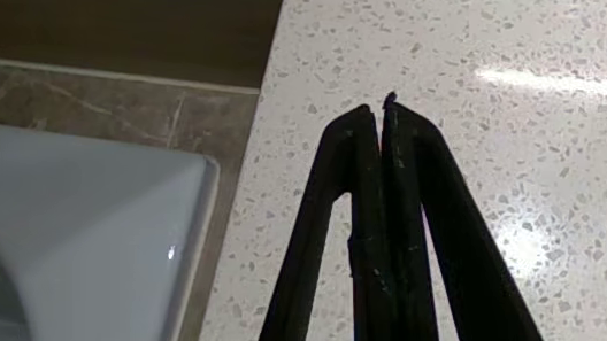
Give an estimate of the distance between the spot at pixel (116,148) and the spot at pixel (291,178). [cm] No need to be exact.
About 31 cm.
Give an estimate of the distance between the spot at pixel (39,31) and the spot at pixel (138,209). [cm] No need to be exact.
About 18 cm.
Give an estimate of the distance between the spot at pixel (8,168) and the spot at pixel (89,59). [cm] No need to be exact.
About 12 cm.
Estimate the distance from the camera to the spot at pixel (39,31). [cm] No need to be exact.
About 63 cm.
